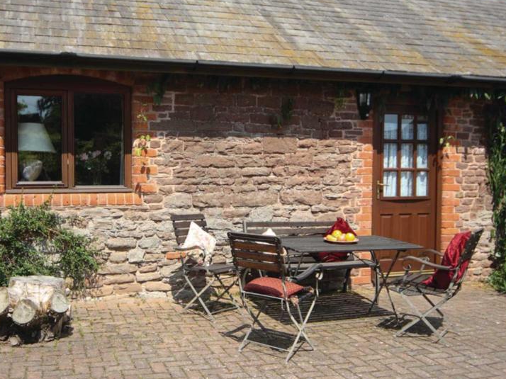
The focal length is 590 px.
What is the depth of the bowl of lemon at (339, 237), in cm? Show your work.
Opposite edges: (323, 238), (358, 238)
Real size ~ 36.5 cm
Size in pixels = 358 - 323 = 35 px
Distance from the camera = focal length * real size / size in pixels = 590 * 36.5 / 35 = 615.3 cm
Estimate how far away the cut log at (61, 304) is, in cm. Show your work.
Opposite edges: (60, 292), (60, 313)
Real size ~ 19.3 cm
Size in pixels = 313 - 292 = 21 px
Distance from the camera = focal length * real size / size in pixels = 590 * 19.3 / 21 = 542.2 cm
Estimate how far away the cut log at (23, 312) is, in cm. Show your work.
Opposite edges: (11, 312), (39, 312)
Real size ~ 24.2 cm
Size in pixels = 39 - 11 = 28 px
Distance from the camera = focal length * real size / size in pixels = 590 * 24.2 / 28 = 509.9 cm
